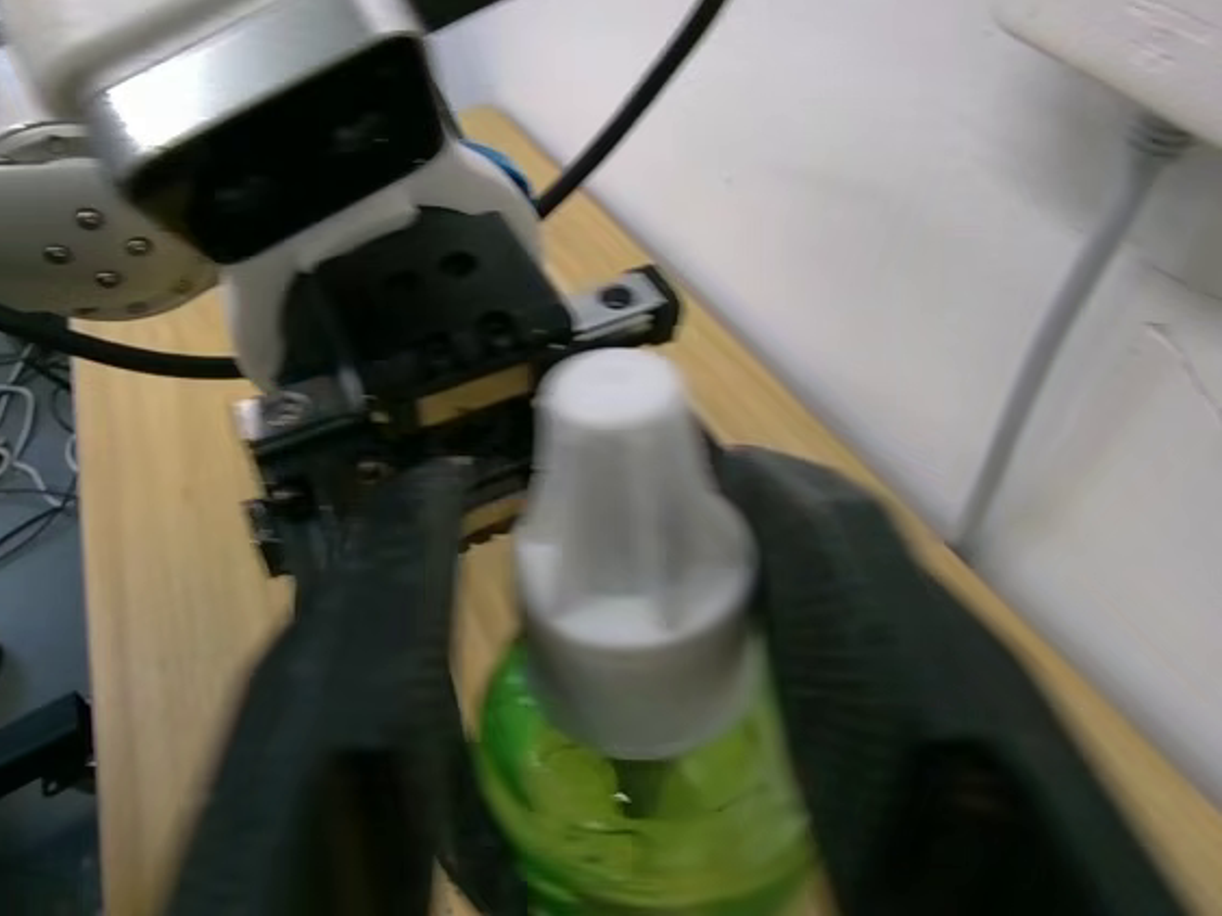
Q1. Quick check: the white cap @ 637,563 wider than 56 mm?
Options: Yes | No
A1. No

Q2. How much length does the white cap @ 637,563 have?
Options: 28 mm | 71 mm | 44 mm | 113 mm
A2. 44 mm

